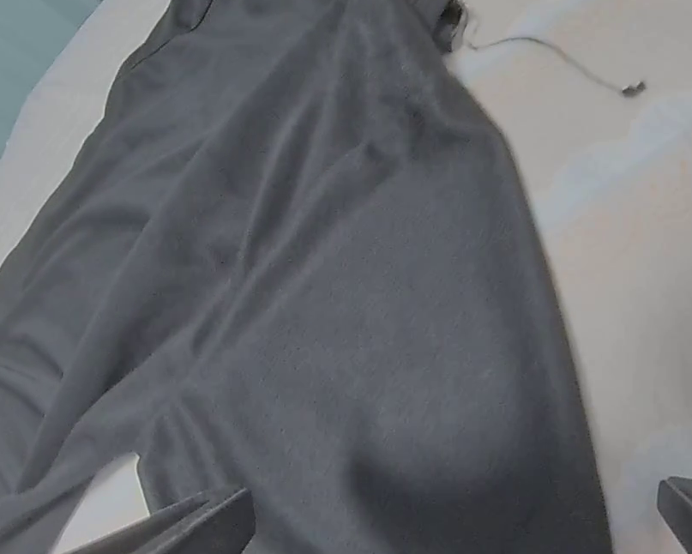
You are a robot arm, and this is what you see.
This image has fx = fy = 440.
The distance from the camera to the surface at (658,454) is 3 inches.
The surface at (249,87) lies at roughly 9 inches from the camera.
Of the surface at (681,325) and the surface at (129,59), the camera is farther from the surface at (129,59).
The surface at (378,250) is at a depth of 6 inches.
Comparing the surface at (293,53) and the surface at (546,388), the smaller distance from the camera belongs to the surface at (546,388).
The surface at (129,59) and the surface at (378,250) are 14 inches apart.
The vector from the surface at (681,325) to the surface at (293,53) has a length of 8 inches.
